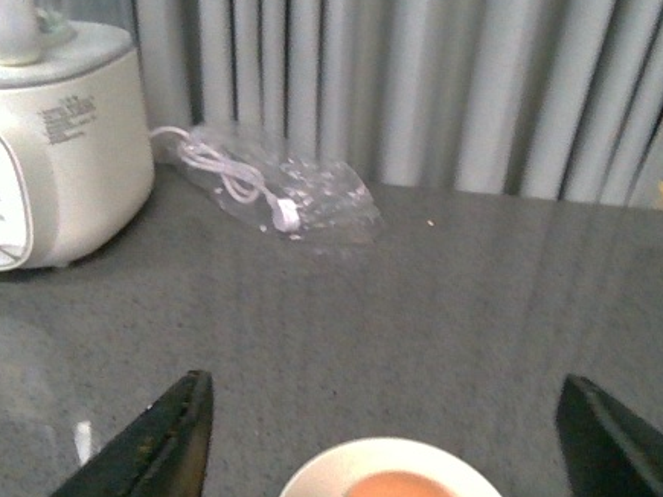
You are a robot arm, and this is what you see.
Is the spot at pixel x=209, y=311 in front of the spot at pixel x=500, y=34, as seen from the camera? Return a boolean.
True
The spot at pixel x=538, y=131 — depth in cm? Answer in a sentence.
From where the picture was taken, the spot at pixel x=538, y=131 is about 68.1 cm away.
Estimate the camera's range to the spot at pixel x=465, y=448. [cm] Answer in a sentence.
In camera coordinates, the spot at pixel x=465, y=448 has a depth of 37.7 cm.
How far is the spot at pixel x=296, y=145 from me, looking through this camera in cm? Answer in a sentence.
The scene depth at the spot at pixel x=296, y=145 is 67.9 cm.
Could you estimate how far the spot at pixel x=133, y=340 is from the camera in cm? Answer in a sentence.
The spot at pixel x=133, y=340 lies at roughly 44.5 cm from the camera.
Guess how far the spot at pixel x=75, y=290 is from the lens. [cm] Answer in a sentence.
In camera coordinates, the spot at pixel x=75, y=290 has a depth of 49.2 cm.
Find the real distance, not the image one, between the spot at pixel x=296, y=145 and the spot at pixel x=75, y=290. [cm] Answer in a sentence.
Taking depth into account, the spot at pixel x=296, y=145 and the spot at pixel x=75, y=290 are 29.3 cm apart.
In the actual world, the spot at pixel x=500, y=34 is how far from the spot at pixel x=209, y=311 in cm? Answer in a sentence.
Measured point to point, the spot at pixel x=500, y=34 and the spot at pixel x=209, y=311 are 40.6 cm apart.
